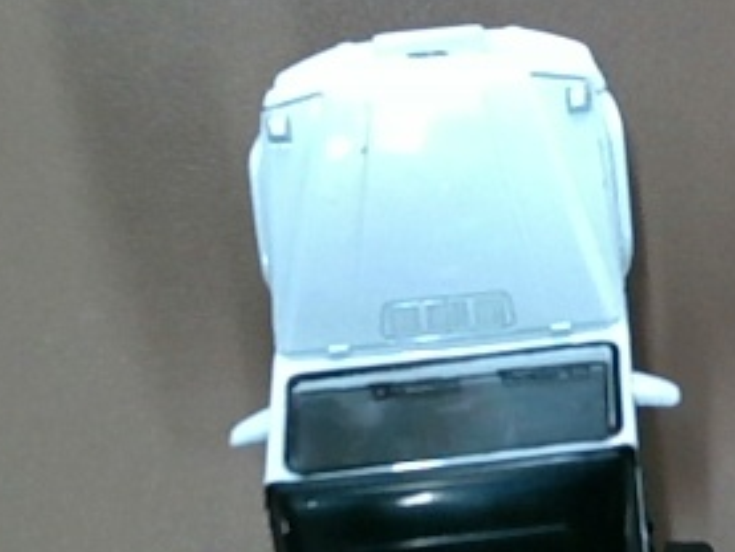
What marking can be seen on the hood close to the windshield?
There is a vent-like outline divided into small rectangular sections.
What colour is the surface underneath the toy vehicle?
Brown
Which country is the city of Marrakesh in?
Morocco
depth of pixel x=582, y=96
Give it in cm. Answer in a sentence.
Relative to the camera, pixel x=582, y=96 sits at a depth of 13.1 centimeters.
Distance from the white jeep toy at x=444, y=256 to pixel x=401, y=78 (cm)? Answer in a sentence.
distance from pixel x=401, y=78 to the white jeep toy at x=444, y=256 is roughly 2.4 centimeters
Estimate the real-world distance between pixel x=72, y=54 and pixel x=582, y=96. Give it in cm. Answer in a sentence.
From pixel x=72, y=54 to pixel x=582, y=96 it is 8.1 centimeters.
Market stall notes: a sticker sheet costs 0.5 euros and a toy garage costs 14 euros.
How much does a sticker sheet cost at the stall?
0.5 euros
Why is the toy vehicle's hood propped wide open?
The hood isn't open; it's closed flat.
